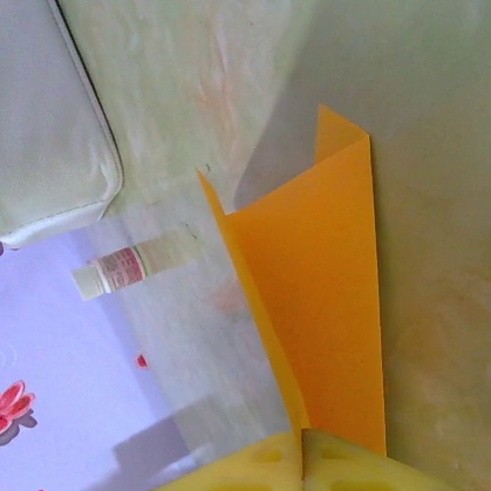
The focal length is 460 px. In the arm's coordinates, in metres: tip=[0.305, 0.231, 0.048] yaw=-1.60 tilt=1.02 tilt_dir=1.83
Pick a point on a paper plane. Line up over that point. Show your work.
Paper plane: at (326, 309)
Spot straight below the gripper: (428, 375)
Offset right in the image ≈ -0.026 m
Offset up in the image ≈ 0.006 m
Image right, in the arm's axes = (cos(yaw), sin(yaw)) = (cos(-1.60), sin(-1.60)) = (-0.029, -1.000)
Image up, in the arm's axes = (-sin(yaw), cos(yaw)) = (1.000, -0.029)
Move = offset right × image right + offset up × image up = -0.026 × (-0.029, -1.000) + 0.006 × (1.000, -0.029) = (0.007, 0.026) m
New position = tip + move = (0.305, 0.231) + (0.007, 0.026) = (0.312, 0.257) m
Length of the move = √(0.007² + 0.026²) = 0.027 m
Lined up to begin with (within 0.02 m)? 0.027 ≥ 0.02, so no
